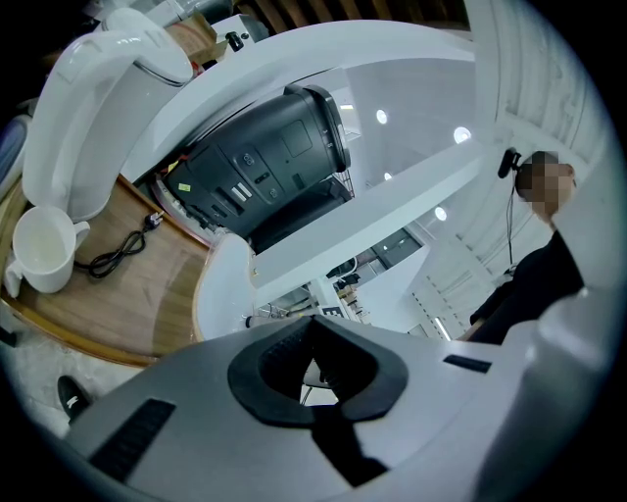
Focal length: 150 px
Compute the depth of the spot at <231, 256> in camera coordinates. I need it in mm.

About 294 mm

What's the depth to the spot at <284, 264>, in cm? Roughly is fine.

About 81 cm

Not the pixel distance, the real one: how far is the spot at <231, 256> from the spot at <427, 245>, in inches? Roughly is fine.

About 239 in

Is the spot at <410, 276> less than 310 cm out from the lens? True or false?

False

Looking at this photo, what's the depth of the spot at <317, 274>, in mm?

About 883 mm

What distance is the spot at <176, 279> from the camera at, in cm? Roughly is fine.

About 23 cm

